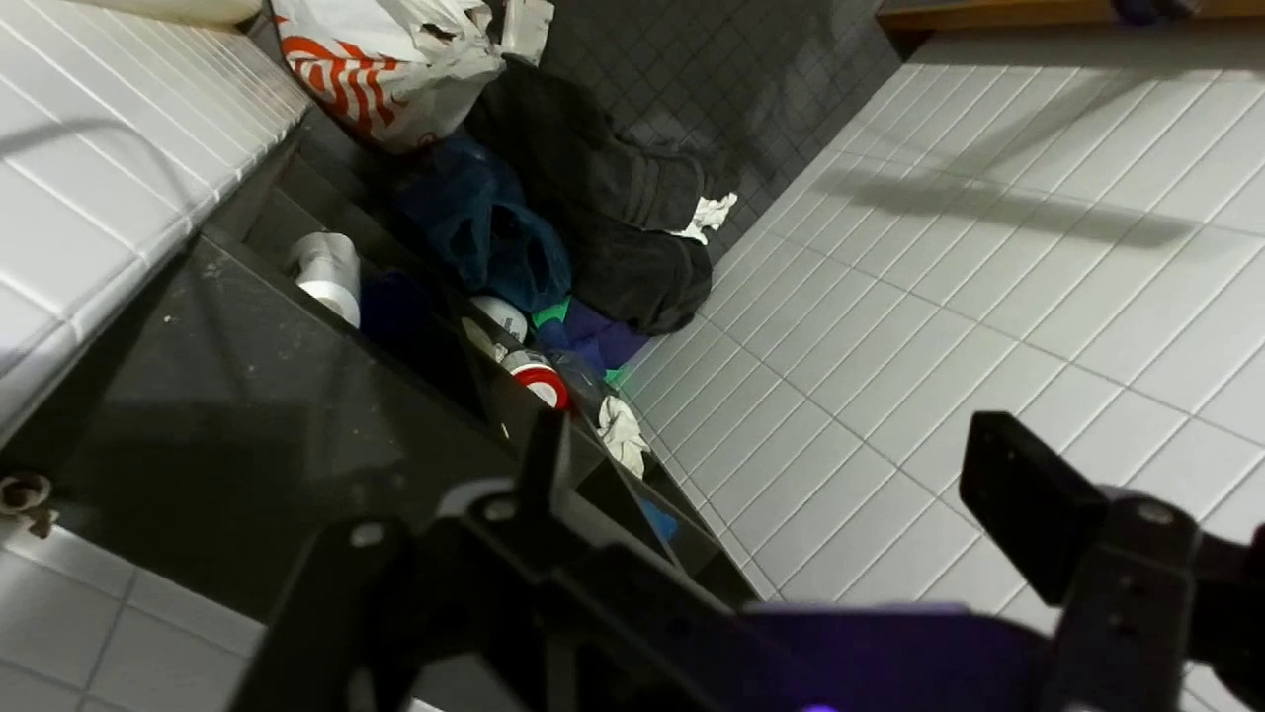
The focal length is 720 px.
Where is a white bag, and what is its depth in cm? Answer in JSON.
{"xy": [397, 60], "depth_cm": 111.2}
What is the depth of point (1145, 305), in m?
0.884
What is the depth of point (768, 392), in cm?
126.9
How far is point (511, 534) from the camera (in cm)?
10.7
